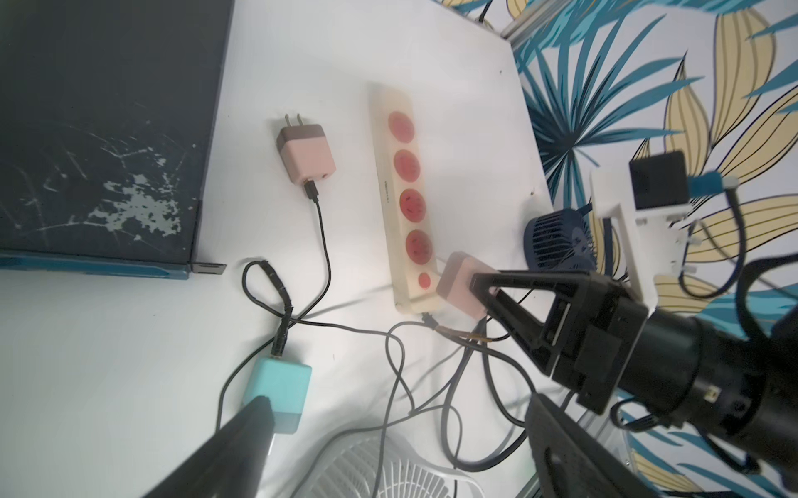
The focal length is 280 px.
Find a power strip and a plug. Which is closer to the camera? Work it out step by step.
Power strip: pixel (408, 230), depth ≈ 30.7 cm
Plug: pixel (303, 147), depth ≈ 25.7 cm
Compare the depths: 25.7 < 30.7
Closer: plug
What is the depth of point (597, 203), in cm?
18.1
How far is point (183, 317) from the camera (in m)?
0.205
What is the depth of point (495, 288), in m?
0.226
